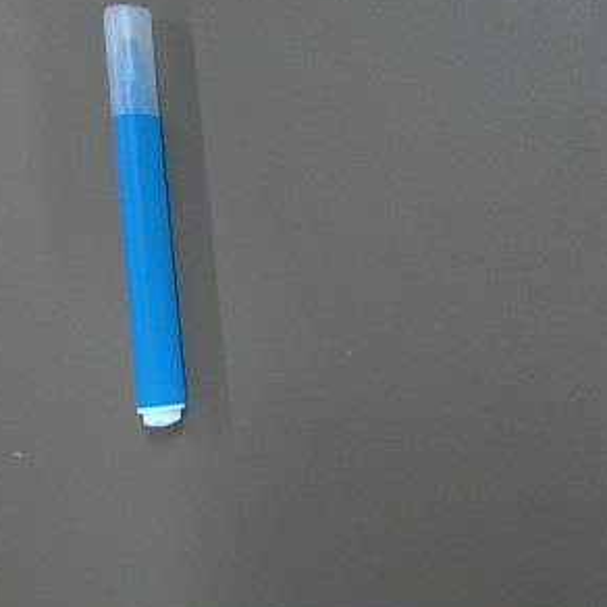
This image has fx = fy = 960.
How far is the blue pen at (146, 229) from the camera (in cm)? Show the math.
Real size ~ 13.5 cm
Opposite edges: (127, 4), (163, 424)
Size in the image = sqrt((163 - 127)**2 + (424 - 4)**2) = 422 px
Distance from the camera = focal length * real size / size in the image = 960 * 13.5 / 422 = 30.7 cm
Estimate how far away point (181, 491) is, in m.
0.306
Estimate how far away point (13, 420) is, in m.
0.319
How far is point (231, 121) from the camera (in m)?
0.310
